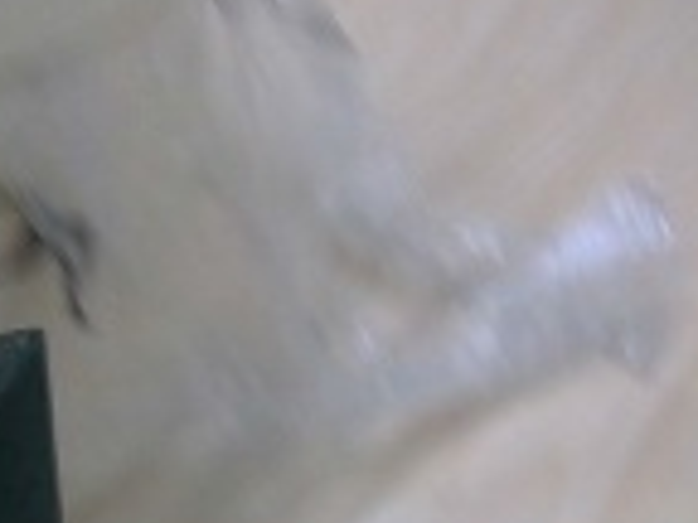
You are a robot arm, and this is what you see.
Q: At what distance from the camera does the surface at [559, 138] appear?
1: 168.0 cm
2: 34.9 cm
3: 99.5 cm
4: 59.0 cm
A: 2
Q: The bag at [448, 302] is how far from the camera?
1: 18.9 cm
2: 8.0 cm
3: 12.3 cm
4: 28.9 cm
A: 4
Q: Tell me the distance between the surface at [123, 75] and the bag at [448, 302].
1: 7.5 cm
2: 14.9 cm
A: 2
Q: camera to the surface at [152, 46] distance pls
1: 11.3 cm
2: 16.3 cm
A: 2
